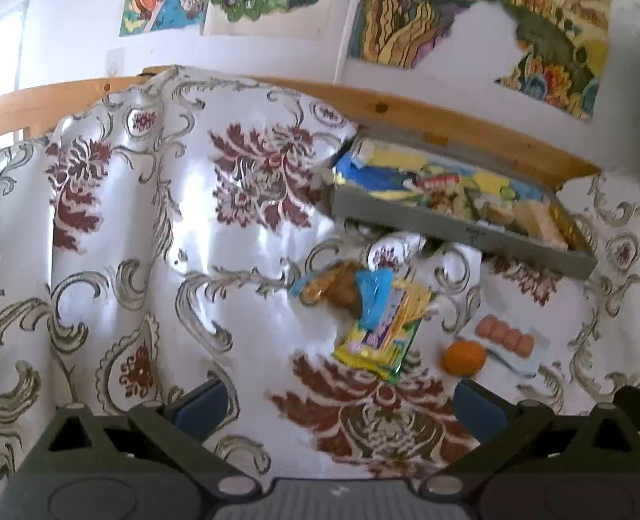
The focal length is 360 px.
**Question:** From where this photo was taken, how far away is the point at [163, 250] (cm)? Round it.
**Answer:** Roughly 27 centimetres from the viewpoint.

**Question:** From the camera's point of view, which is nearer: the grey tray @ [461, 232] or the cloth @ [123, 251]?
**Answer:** The cloth is nearer the lens.

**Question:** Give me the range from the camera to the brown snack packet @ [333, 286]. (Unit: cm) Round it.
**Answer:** The brown snack packet @ [333, 286] sits about 33 centimetres away.

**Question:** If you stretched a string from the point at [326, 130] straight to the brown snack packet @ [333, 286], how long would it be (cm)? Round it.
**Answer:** Somewhere around 28 centimetres.

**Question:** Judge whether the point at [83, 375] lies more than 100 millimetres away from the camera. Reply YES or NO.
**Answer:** YES.

